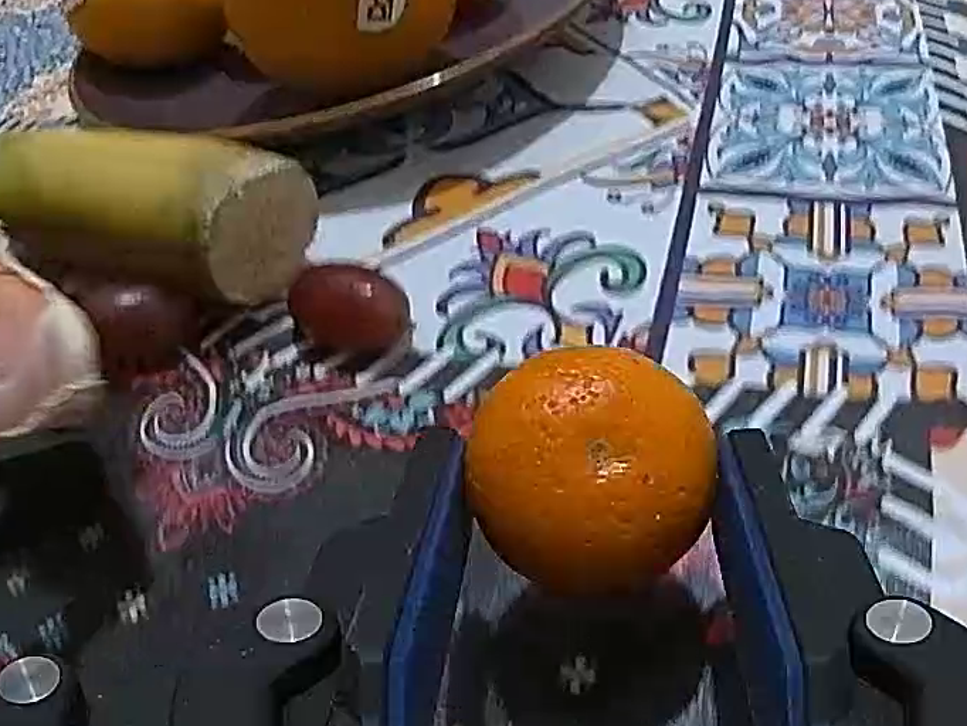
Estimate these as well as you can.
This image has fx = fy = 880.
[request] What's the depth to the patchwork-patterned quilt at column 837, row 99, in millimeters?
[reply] About 239 millimeters from the camera.
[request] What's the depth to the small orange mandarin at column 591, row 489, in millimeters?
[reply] About 102 millimeters from the camera.
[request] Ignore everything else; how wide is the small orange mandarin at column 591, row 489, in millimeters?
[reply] Around 32 millimeters, I'd say.
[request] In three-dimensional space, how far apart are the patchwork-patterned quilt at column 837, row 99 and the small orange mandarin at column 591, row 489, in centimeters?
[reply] They're about 17.0 centimeters apart.
